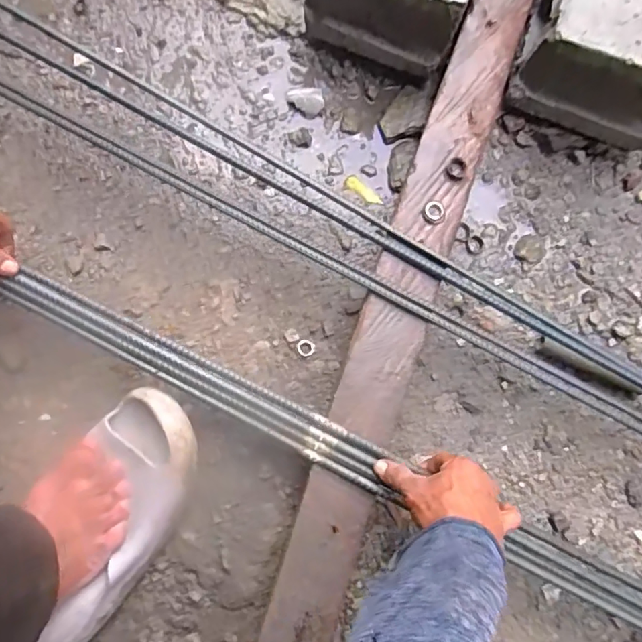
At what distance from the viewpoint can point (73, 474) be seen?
51.0cm

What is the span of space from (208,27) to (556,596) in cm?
84.4

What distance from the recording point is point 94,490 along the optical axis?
20.19 inches

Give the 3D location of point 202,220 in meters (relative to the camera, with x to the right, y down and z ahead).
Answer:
(-0.153, -0.129, 0.655)

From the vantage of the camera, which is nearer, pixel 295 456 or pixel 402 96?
pixel 295 456

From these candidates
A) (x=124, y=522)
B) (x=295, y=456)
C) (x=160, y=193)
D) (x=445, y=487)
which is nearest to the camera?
(x=445, y=487)

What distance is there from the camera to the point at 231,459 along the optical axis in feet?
1.86

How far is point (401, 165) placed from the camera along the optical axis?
0.67m

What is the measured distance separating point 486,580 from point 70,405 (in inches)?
18.61

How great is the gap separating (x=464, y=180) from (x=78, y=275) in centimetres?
48.1

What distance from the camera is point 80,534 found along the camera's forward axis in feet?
1.64

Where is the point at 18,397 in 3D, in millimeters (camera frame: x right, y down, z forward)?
(-348, 87, 584)

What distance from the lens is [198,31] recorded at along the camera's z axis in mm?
705

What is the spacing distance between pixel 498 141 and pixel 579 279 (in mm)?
211

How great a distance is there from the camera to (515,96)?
643mm

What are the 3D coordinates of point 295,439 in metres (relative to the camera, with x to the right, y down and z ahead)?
(-0.027, 0.124, 0.529)

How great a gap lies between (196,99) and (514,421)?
58.6 cm

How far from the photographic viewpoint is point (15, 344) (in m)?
0.60

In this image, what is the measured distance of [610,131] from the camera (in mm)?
640

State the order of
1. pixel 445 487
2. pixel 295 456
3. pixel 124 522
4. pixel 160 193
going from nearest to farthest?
pixel 445 487
pixel 124 522
pixel 295 456
pixel 160 193

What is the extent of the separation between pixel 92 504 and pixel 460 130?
0.59m

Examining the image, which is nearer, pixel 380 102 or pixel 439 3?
pixel 439 3

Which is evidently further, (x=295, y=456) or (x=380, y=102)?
(x=380, y=102)
